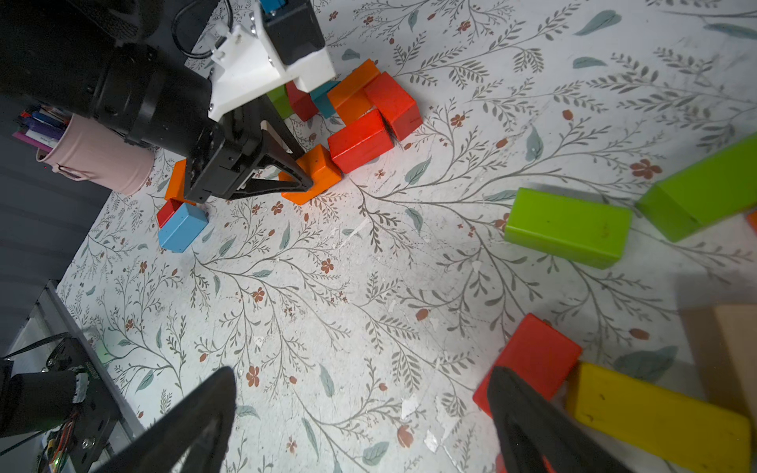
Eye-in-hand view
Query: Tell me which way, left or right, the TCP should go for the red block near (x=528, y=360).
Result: Right.
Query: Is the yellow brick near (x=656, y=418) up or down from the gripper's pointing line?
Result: Down.
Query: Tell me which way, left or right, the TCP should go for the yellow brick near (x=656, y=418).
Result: Right.
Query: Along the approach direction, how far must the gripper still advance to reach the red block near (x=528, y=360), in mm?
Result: Approximately 43 mm.
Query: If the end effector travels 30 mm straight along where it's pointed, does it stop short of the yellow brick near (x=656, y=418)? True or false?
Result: False.
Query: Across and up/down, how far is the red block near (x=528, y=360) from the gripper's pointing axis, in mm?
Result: Right 91 mm and down 41 mm.
